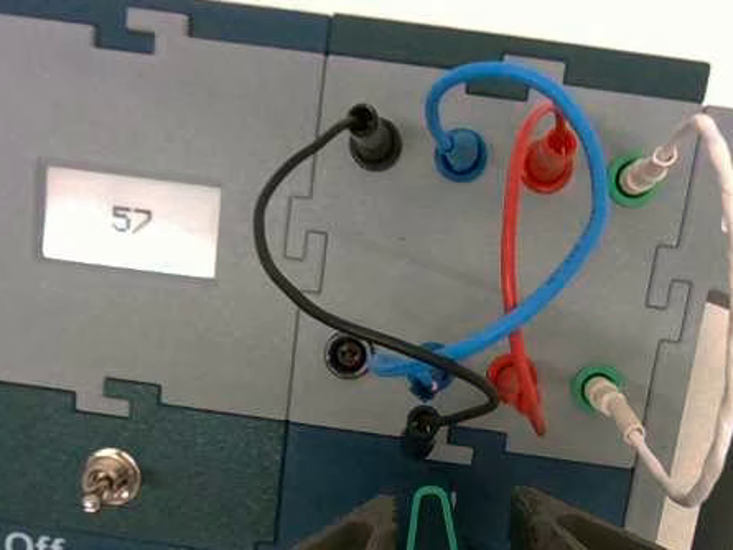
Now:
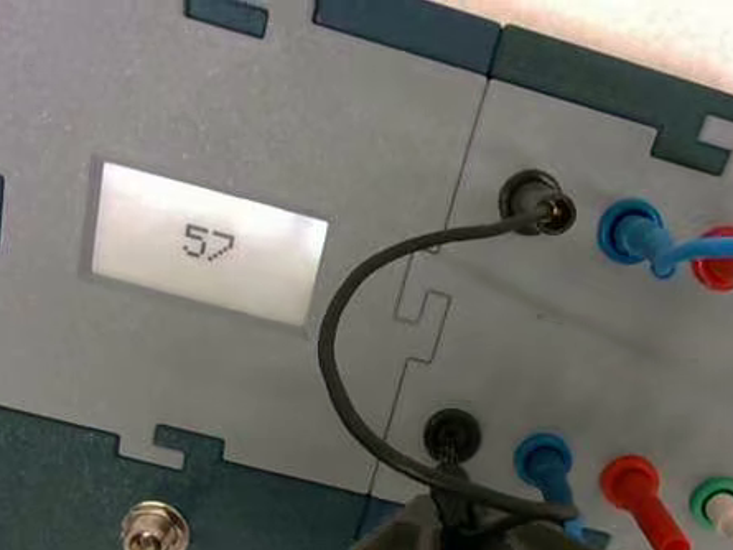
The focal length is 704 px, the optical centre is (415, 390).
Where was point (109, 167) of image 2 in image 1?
[51, 169]
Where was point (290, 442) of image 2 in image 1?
[215, 379]
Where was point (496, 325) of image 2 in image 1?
[368, 252]
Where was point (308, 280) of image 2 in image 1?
[212, 238]
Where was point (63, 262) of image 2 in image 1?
[21, 250]
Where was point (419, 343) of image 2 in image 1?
[307, 277]
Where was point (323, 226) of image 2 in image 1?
[217, 191]
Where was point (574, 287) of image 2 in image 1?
[426, 211]
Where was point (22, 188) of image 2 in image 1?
out of view
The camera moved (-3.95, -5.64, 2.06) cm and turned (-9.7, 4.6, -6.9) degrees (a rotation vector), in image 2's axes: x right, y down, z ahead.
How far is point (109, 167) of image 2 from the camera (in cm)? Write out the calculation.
Same point in image 1: (51, 169)
Lens distortion: small
Without the rotation = (51, 169) rotated by (9.7, -4.6, 6.9) degrees = (-16, -38)
Disparity in y = -38 - 167 = -205 px
Pixels from centre = -38 - 390 = -428 px
Depth = (focal length * move down - pixels from centre * move ahead) / disparity = (704 * (-5.64) - (-428) * 2.06) / (-205) = (-3970.56 - (-881.68)) / (-205) = -3088.88 / (-205) = 15.1 cm
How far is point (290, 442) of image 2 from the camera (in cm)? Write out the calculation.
Same point in image 1: (215, 379)
Lens distortion: small
Without the rotation = (215, 379) rotated by (9.7, -4.6, 6.9) degrees = (158, 228)
Disparity in y = 228 - 442 = -214 px
Pixels from centre = 228 - 390 = -162 px
Depth = (focal length * move down - pixels from centre * move ahead) / disparity = (704 * (-5.64) - (-162) * 2.06) / (-214) = (-3970.56 - (-333.72)) / (-214) = -3636.84 / (-214) = 17.0 cm
